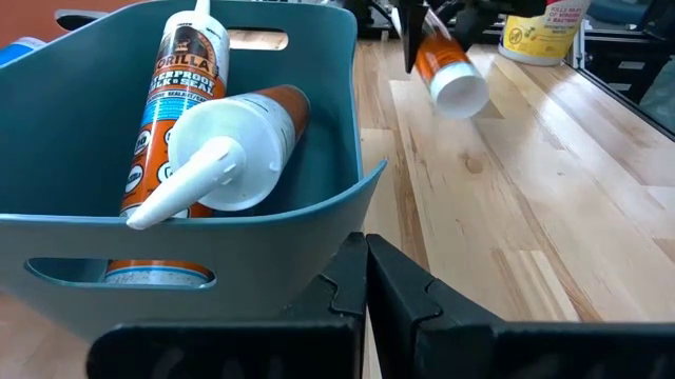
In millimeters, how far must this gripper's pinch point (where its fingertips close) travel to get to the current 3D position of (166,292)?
85

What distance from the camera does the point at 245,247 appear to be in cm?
11.6

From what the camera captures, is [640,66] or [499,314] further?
[640,66]

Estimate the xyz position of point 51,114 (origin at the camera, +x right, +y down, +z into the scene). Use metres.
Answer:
(-0.169, -0.046, 0.197)

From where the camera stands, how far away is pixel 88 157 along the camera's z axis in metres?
0.225

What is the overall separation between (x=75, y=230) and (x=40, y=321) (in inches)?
5.72

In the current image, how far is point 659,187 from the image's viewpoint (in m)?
0.334

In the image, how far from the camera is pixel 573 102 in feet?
1.585

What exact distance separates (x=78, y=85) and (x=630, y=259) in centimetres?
41.2

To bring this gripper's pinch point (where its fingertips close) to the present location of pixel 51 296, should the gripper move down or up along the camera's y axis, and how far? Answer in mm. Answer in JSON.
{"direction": "down", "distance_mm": 24}

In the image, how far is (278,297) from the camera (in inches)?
5.55

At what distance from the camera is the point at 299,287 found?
5.54 inches

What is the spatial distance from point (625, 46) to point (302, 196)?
2.560 feet

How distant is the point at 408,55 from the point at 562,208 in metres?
0.216

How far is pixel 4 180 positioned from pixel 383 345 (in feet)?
0.671

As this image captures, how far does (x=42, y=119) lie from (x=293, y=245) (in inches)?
7.08

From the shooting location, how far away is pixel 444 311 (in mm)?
60

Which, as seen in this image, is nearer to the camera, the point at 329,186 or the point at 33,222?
the point at 33,222

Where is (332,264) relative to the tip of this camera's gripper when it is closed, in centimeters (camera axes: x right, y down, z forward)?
(-1.2, -0.2, -2.8)

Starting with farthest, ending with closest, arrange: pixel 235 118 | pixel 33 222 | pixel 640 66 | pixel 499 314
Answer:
pixel 640 66, pixel 499 314, pixel 235 118, pixel 33 222

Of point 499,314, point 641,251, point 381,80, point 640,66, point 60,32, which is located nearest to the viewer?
point 499,314

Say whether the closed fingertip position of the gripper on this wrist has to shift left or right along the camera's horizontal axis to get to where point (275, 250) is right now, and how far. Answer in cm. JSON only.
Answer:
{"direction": "left", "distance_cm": 3.2}

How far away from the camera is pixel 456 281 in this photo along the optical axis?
235 mm

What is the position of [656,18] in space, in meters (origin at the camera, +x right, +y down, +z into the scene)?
(0.662, -0.364, 0.710)

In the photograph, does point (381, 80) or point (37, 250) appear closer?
point (37, 250)

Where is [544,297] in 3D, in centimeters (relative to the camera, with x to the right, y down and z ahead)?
(13.8, 7.1, 22.9)

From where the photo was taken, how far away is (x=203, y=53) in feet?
0.790
